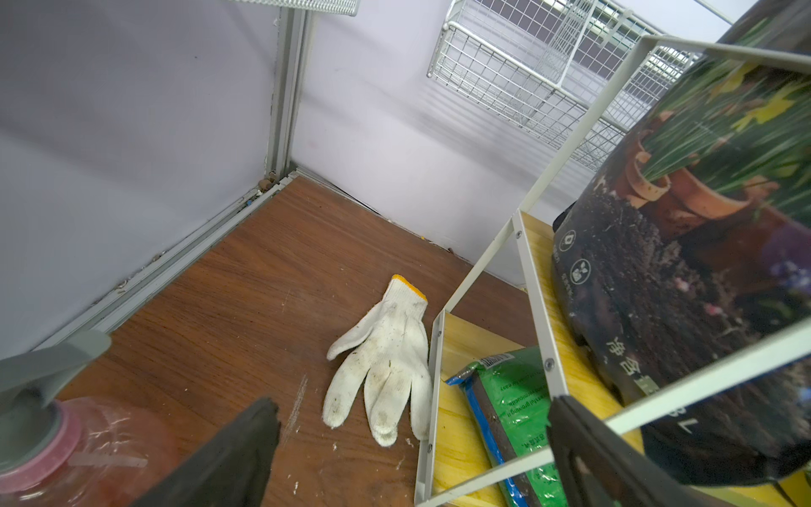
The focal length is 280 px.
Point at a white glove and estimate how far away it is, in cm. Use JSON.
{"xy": [390, 356], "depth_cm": 33.7}
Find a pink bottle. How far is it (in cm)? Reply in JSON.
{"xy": [85, 451], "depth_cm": 14.7}
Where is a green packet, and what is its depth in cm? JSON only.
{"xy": [502, 382], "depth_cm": 27.6}
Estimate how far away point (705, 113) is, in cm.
14.9
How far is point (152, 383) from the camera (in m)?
0.248
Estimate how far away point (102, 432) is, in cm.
15.7
